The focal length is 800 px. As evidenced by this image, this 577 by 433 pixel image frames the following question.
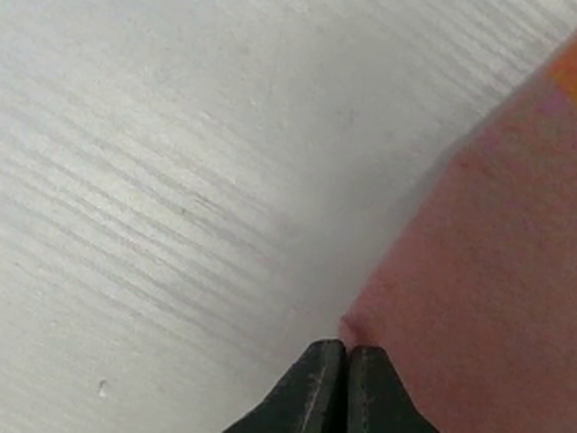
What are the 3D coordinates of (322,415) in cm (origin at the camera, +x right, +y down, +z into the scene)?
(0.5, 2.6, 10.4)

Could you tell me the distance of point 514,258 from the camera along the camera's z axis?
0.160 metres

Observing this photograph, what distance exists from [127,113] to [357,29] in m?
0.048

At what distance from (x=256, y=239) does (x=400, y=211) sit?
30 mm

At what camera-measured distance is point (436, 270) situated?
0.162 m

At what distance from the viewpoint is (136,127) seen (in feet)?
0.536

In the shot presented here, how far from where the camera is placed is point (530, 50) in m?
0.153

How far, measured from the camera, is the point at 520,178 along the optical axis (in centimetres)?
15.7

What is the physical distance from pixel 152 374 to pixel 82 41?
70mm

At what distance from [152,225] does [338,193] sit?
0.039m

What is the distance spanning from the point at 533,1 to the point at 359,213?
5.3cm

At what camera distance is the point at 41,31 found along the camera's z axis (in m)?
0.161

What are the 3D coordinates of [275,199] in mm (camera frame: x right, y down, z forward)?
(-2, -3, 164)

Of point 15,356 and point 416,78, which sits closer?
point 416,78

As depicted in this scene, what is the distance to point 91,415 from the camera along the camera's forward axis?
178 millimetres

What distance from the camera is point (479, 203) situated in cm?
15.9

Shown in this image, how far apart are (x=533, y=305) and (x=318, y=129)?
0.057 meters

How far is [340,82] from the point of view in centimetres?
15.8

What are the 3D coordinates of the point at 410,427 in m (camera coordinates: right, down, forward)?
(0.015, 0.027, 0.098)
